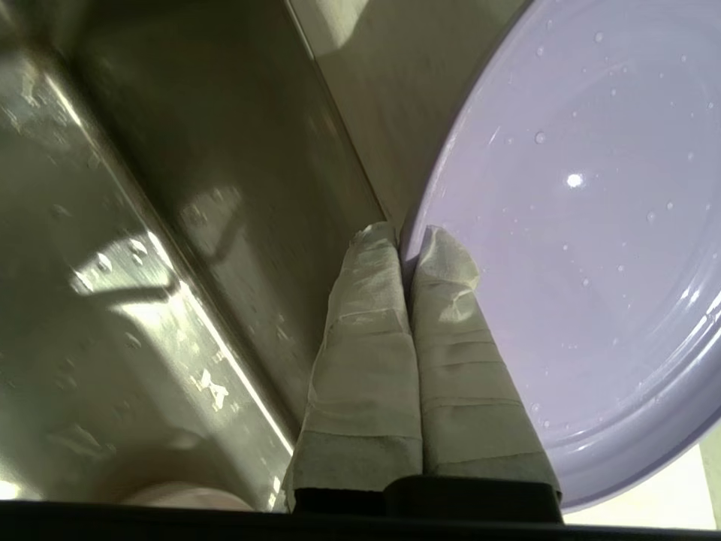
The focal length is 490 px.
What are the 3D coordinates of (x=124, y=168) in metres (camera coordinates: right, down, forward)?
(-0.146, -0.063, 0.294)

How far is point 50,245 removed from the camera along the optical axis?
0.918ft

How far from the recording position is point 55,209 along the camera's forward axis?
0.28 metres

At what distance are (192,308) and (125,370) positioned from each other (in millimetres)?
56

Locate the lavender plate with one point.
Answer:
(622, 225)

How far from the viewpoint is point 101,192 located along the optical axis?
291 millimetres

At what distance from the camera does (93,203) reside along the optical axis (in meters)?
0.29

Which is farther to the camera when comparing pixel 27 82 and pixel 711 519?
pixel 711 519

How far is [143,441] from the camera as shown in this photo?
12.24 inches

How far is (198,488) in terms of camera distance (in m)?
0.33

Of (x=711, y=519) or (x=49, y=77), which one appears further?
(x=711, y=519)

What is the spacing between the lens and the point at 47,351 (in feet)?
0.92

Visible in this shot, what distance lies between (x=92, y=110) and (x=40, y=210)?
0.07 m

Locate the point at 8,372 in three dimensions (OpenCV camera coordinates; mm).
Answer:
(-203, 59, 271)

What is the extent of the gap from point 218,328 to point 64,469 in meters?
0.12

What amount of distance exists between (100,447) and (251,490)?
0.11 meters

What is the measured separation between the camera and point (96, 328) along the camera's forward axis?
0.963ft
